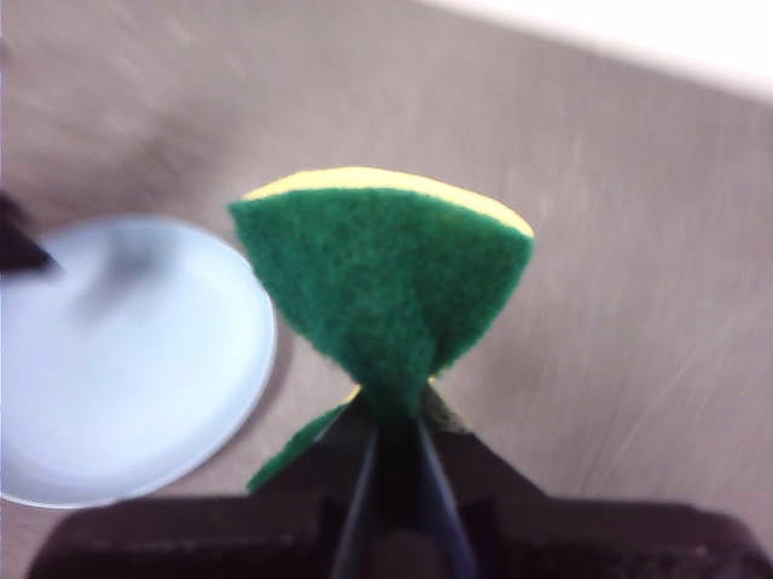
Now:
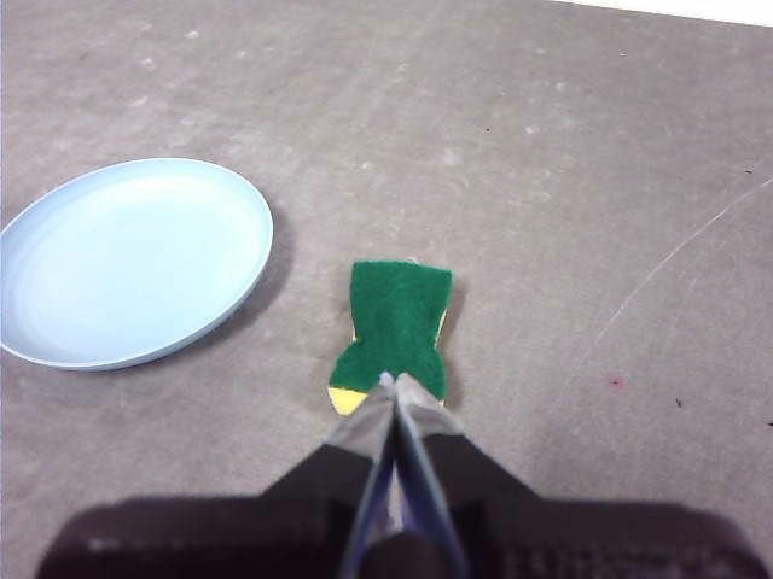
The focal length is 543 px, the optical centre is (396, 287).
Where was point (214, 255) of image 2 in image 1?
[210, 344]
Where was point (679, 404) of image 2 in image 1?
hidden
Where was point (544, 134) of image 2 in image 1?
[560, 212]
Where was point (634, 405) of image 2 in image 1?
hidden
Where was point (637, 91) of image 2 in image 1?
[655, 165]
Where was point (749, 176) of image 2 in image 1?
[761, 283]
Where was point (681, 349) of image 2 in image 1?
[688, 489]
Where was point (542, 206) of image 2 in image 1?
[556, 304]
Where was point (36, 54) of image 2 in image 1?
out of view
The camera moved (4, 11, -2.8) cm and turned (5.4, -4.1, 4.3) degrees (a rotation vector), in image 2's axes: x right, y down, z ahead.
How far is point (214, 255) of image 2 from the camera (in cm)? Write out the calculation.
Match in image 1: (210, 344)
Lens distortion: small
Without the rotation = (210, 344) rotated by (-5.4, 4.1, -4.3) degrees = (257, 407)
Disparity in y = 407 - 255 = 152 px
Pixels from centre = 407 - 287 = 120 px
Depth = (focal length × move down - pixels from centre × move ahead) / disparity = (543 × 11 - 120 × (-2.8)) / 152 = (5973 - (-336)) / 152 = 6309 / 152 = 41.5 cm
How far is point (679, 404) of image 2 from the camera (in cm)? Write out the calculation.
Match in image 1: hidden, so can't triangulate
Estimated depth ≈ 33.7 cm
